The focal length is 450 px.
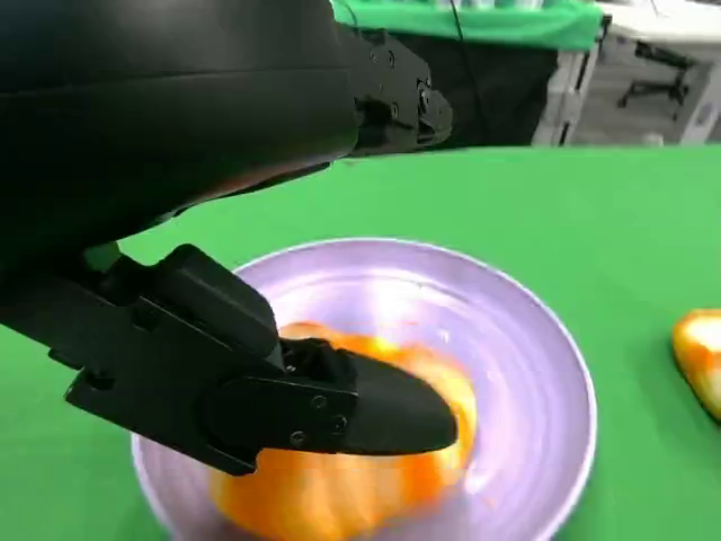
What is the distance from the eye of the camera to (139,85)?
0.186 ft

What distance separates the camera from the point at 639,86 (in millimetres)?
2710

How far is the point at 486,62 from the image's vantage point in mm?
780

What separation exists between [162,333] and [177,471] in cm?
10.3

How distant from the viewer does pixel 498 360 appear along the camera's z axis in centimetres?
21.9

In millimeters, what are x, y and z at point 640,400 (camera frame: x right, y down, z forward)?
(130, 61, 209)

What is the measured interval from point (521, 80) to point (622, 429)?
0.76m

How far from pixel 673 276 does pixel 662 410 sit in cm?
12.1

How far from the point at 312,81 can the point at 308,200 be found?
11.77 inches

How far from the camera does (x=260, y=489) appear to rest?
0.467 feet

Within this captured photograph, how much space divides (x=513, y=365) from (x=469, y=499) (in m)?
0.07

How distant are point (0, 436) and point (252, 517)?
0.13 meters

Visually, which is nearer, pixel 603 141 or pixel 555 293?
pixel 555 293

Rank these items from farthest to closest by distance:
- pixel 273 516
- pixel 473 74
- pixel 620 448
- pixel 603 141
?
pixel 603 141 > pixel 473 74 > pixel 620 448 > pixel 273 516

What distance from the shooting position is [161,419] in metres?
0.09

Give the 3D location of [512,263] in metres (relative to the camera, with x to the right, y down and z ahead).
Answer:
(0.098, -0.006, 0.298)

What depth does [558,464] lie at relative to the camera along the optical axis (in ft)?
0.54

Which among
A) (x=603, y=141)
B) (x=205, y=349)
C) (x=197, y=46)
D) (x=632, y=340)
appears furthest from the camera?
(x=603, y=141)

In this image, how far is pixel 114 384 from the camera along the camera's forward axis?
0.09m

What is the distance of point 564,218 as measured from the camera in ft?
1.14

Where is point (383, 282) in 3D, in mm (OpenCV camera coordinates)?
(10, 6, 267)

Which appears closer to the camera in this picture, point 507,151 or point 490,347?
point 490,347
